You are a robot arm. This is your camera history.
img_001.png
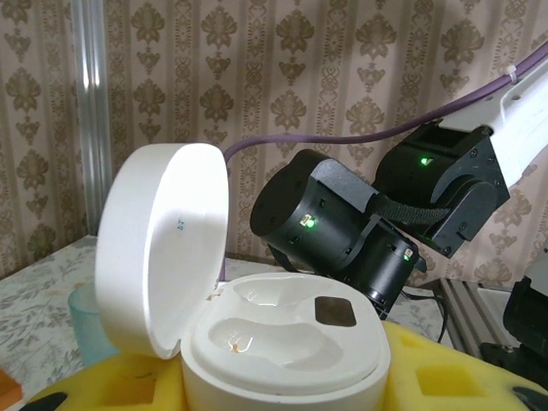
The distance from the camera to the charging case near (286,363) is 63 millimeters.
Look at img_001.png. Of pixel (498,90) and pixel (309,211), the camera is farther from pixel (498,90).
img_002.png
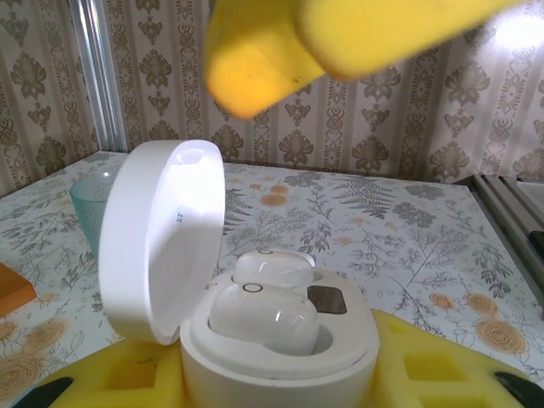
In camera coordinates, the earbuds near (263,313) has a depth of 65 millimeters.
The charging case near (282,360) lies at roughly 58 millimeters from the camera.
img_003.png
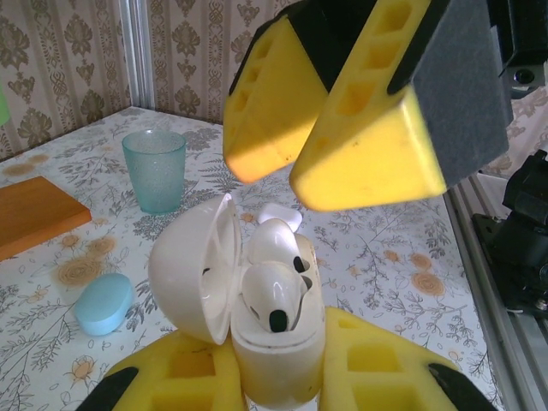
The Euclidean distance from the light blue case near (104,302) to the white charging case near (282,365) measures 289 millimeters.
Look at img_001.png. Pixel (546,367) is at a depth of 393 millimeters.
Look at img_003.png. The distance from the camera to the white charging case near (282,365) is 63 millimeters.
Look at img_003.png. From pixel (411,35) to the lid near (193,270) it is 72 millimeters.
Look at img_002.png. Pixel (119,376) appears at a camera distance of 66 millimeters.
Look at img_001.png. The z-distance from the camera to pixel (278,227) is 226 millimeters.
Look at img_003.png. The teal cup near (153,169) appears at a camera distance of 403 millimeters.
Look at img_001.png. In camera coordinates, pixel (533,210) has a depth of 667 millimeters.
